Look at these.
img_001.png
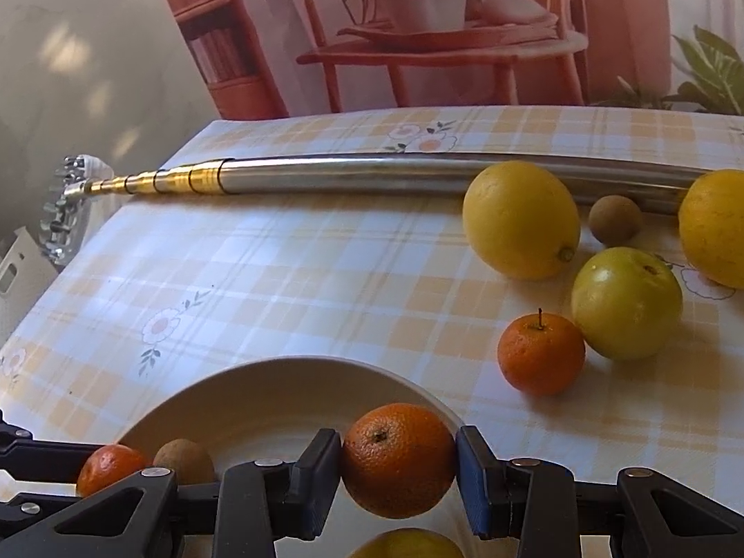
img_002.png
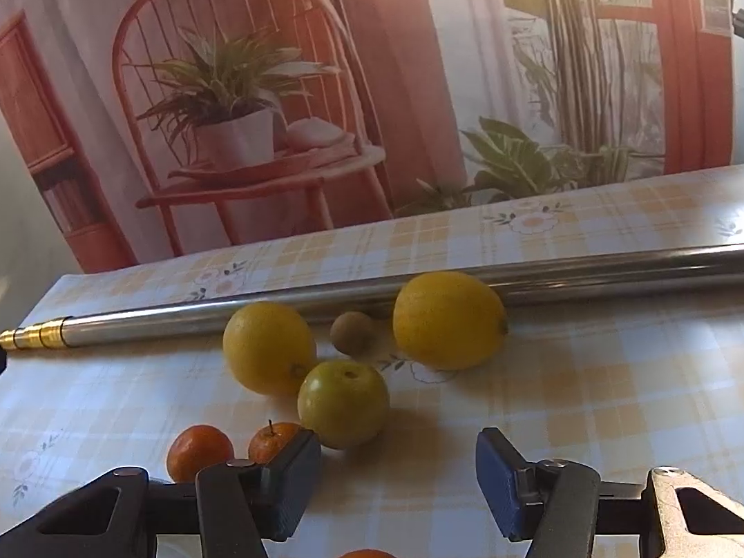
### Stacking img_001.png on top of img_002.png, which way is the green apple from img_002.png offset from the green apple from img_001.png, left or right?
left

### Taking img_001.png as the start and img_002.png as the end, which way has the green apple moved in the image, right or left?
left

